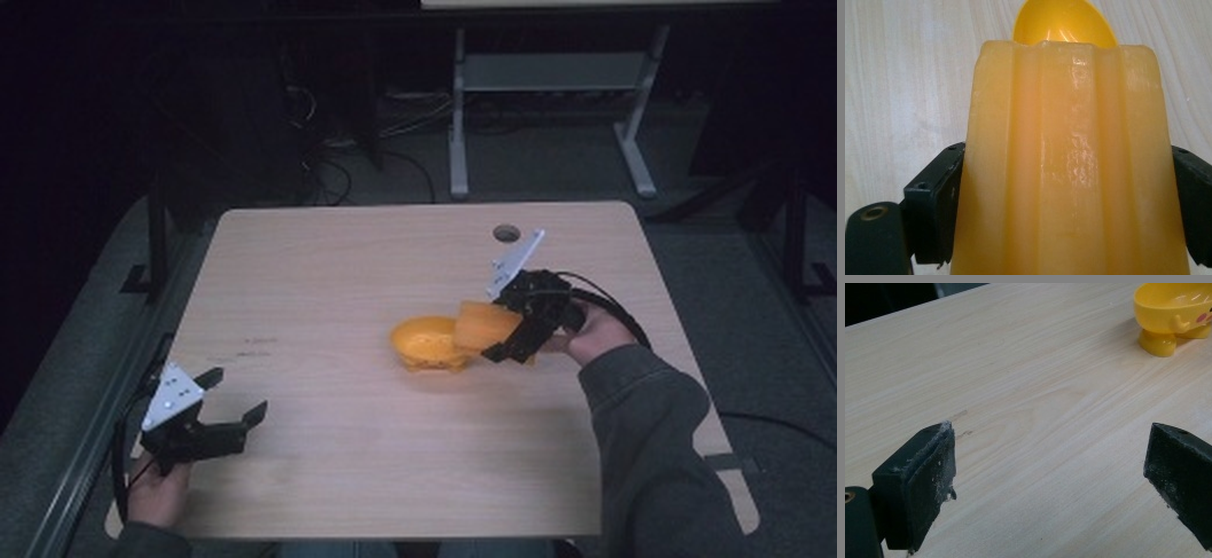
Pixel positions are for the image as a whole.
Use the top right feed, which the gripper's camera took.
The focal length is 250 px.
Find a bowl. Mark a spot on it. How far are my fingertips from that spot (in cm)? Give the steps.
Where the fingertips would meet: pixel (1058, 151), depth ≈ 11.2 cm
Bowl: pixel (1065, 25), depth ≈ 19.2 cm
Forward = object depth − fingertip depth = 19.2 − 11.2 = 8.0 cm
Right of the fingertips ≈ 1.2 cm
Down from the fingertips ≈ -9.3 cm
Distance = √(forward² + right² + down²) = √(8.0² + 1.2² + (-9.3)²) = 12.3 cm
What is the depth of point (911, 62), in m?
0.228
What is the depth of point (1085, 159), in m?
0.078
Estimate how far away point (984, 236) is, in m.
0.073
